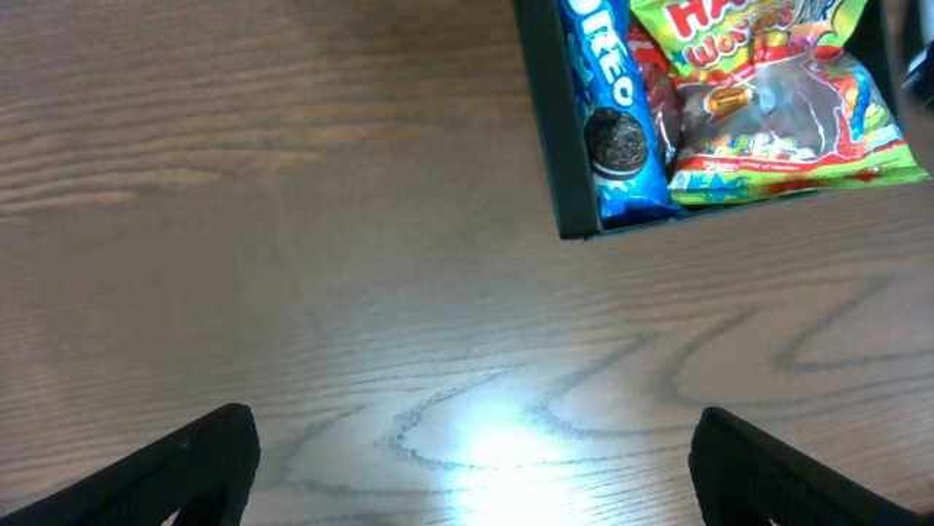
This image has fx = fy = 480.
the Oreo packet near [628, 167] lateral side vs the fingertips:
Right
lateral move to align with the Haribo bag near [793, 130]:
17.7 centimetres right
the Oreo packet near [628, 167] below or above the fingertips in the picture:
Above
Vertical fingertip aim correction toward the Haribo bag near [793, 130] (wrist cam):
Up
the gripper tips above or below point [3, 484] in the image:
Above
